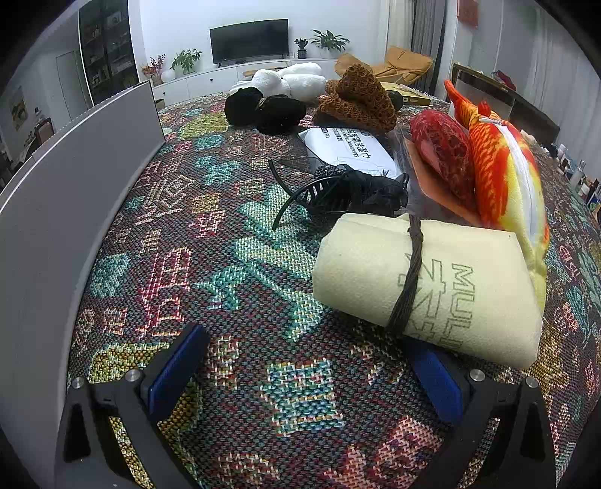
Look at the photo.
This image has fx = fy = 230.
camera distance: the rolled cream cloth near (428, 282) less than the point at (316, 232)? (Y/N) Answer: Y
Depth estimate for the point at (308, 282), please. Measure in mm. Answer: 130 mm
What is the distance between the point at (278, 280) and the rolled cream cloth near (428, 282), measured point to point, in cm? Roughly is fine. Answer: 8 cm
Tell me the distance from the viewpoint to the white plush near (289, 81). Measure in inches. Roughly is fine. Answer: 11 in
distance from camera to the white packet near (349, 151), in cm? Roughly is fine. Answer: 18 cm
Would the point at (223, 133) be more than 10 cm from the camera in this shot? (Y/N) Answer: Y
